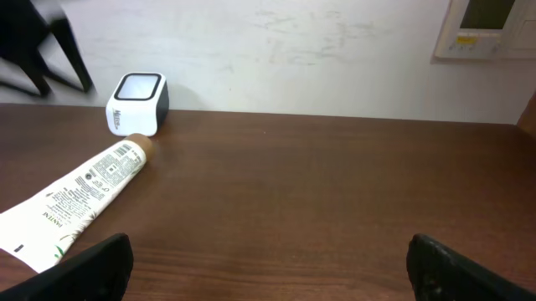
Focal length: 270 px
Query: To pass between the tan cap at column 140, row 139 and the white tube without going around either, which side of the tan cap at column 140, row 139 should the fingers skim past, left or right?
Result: left
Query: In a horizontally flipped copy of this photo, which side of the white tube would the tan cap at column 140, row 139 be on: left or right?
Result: left
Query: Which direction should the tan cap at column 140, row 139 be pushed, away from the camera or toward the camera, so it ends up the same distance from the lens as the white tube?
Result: toward the camera
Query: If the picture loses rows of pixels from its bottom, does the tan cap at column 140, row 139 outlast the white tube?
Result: yes
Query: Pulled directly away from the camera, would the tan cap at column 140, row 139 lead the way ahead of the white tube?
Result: yes
